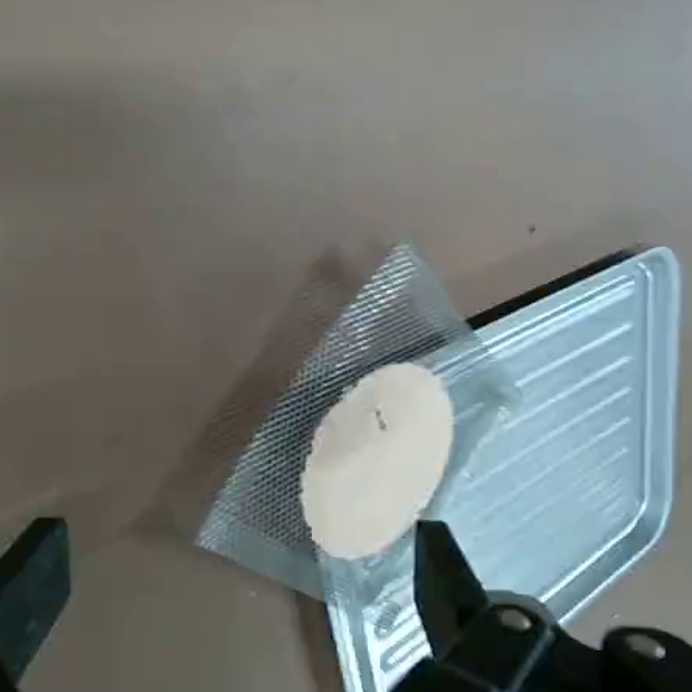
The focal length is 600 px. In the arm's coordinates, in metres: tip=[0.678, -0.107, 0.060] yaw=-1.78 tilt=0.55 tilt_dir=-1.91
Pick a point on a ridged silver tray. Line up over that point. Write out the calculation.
Ridged silver tray: at (559, 501)
Where the gripper would land: (165, 454)
Gap right in the picture: about 0.229 m
Gap up in the picture: about -0.077 m
Picture right, in the arm's axes = (cos(yaw), sin(yaw)) = (cos(-1.78), sin(-1.78)) = (-0.208, -0.978)
Picture up, in the arm's axes = (-sin(yaw), cos(yaw)) = (0.978, -0.208)
Move = gap right * picture right + gap up * picture up = 0.229 * (-0.208, -0.978) + (-0.077) * (0.978, -0.208) = (-0.123, -0.208) m
New position = tip + move = (0.678, -0.107) + (-0.123, -0.208) = (0.555, -0.315) m
Distance to move = sqrt((-0.123)^2 + (-0.208)^2) = 0.242 m
Lined up before moving (within 0.02 m)? 0.242 >= 0.02, so no
